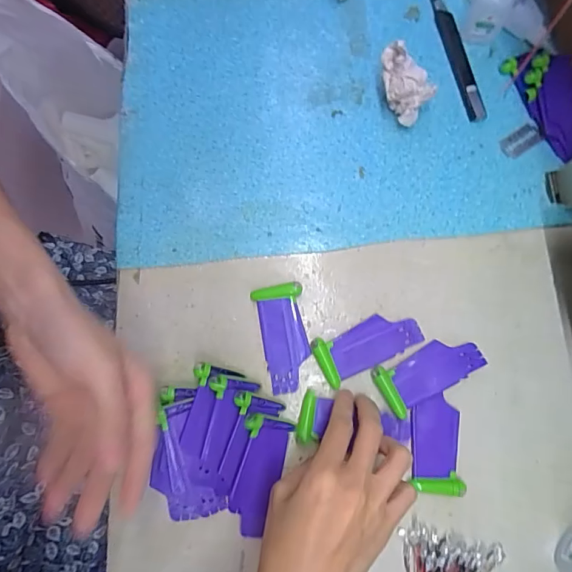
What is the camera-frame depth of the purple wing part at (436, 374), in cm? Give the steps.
Edges: (386, 404), (475, 344)
True span across the view ≈ 8.9 cm
Span in pixels = sqrt((475 - 386)^2 + (404 - 344)^2) = 107 px
Focal length ≈ 410 px
Distance from the camera = focal length * true span / span in pixels = 410 * 8.9 / 107 = 34.1 cm
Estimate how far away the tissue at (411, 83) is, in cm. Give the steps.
Edges: (396, 40), (409, 127)
True span across the view ≈ 8.0 cm
Span in pixels = sqrt((409 - 396)^2 + (127 - 40)^2) = 88 px
Distance from the camera = focal length * true span / span in pixels = 410 * 8.0 / 88 = 37.3 cm
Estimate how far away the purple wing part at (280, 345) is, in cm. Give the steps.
Edges: (274, 285), (296, 390)
True span across the view ≈ 9.2 cm
Span in pixels = sqrt((296 - 274)^2 + (390 - 285)^2) = 107 px
Distance from the camera = focal length * true span / span in pixels = 410 * 9.2 / 107 = 35.3 cm
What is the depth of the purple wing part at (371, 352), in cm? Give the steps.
Edges: (322, 372), (414, 320)
True span across the view ≈ 9.0 cm
Span in pixels = sqrt((414 - 322)^2 + (372 - 320)^2) = 106 px
Distance from the camera = focal length * true span / span in pixels = 410 * 9.0 / 106 = 34.8 cm
